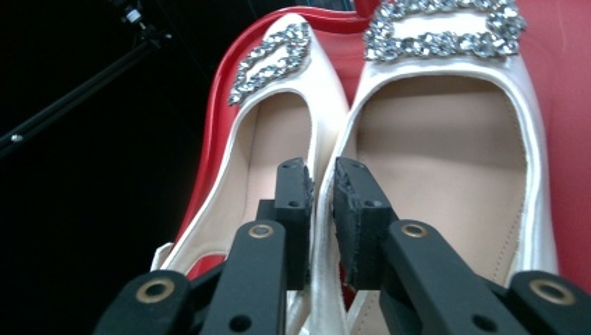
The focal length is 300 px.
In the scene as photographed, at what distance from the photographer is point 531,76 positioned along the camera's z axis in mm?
142

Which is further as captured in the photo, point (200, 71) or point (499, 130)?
point (200, 71)

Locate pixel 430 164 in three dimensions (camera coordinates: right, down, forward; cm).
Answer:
(5.8, -0.1, 12.9)

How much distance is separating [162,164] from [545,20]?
4.101 ft

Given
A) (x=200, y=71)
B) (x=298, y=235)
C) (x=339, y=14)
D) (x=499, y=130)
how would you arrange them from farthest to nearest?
(x=200, y=71)
(x=339, y=14)
(x=499, y=130)
(x=298, y=235)

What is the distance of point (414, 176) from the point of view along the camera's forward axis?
0.132 meters

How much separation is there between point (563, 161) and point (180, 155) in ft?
4.230

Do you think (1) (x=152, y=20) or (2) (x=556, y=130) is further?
(1) (x=152, y=20)

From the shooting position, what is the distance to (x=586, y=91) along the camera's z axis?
0.130m

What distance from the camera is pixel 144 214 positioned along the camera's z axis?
1176mm

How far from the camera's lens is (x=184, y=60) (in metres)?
1.201

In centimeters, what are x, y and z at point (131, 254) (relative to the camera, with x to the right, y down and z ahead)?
(-61.9, 33.2, 114.4)

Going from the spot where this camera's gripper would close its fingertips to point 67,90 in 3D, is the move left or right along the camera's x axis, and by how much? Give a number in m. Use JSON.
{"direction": "left", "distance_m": 0.718}

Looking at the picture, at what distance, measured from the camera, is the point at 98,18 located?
97.6cm

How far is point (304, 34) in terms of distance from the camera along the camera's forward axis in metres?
0.162

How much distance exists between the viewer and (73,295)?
1.020 metres

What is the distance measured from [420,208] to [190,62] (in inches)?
49.84

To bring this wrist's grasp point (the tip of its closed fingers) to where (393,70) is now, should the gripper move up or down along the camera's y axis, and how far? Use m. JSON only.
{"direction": "up", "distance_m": 0.043}

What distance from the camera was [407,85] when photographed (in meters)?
0.131

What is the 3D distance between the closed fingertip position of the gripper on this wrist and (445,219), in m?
0.056

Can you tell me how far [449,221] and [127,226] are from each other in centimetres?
124.1

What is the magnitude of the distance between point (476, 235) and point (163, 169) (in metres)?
1.257

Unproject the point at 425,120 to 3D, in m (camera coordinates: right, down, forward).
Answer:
(0.056, -0.020, 0.130)

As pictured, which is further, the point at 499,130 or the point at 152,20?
the point at 152,20

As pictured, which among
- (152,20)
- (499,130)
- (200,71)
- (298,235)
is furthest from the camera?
(200,71)

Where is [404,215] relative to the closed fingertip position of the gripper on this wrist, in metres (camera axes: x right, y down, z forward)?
(0.039, 0.014, 0.019)
